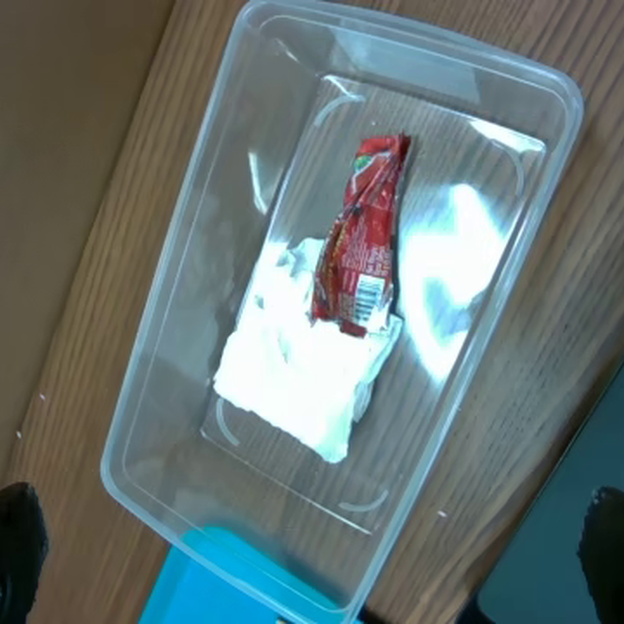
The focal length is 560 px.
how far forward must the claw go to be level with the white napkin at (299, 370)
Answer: 0.277m
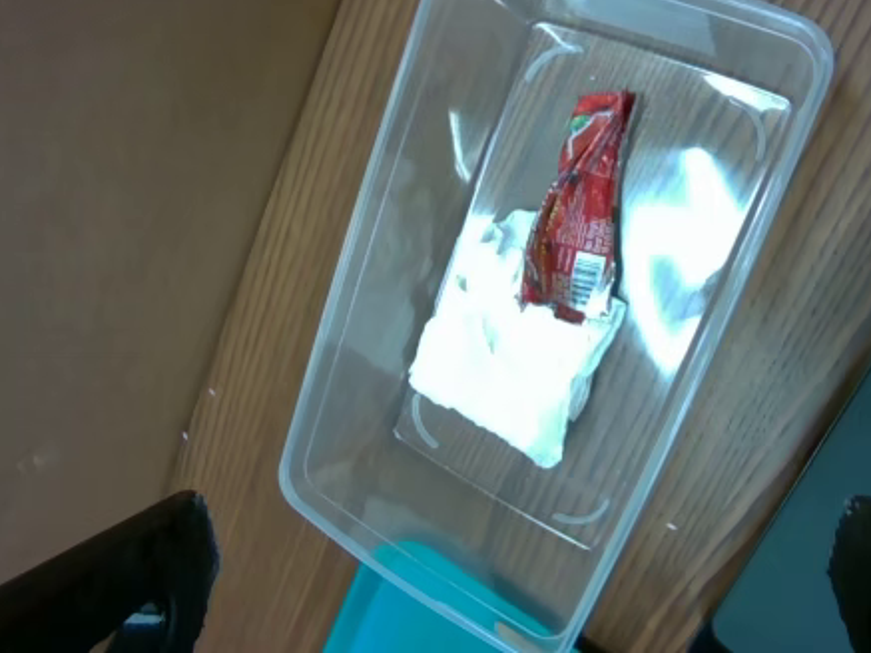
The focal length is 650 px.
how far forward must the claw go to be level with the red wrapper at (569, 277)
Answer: 0.255m
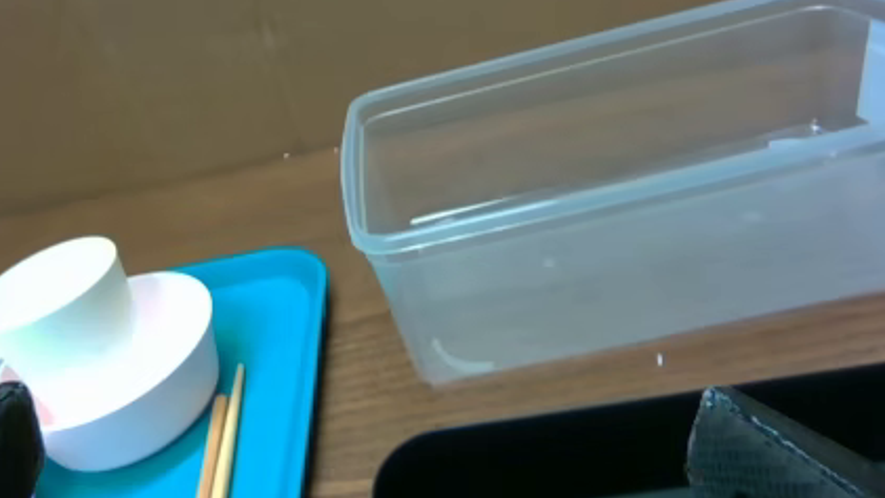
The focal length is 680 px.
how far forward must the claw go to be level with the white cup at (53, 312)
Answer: 0.194m
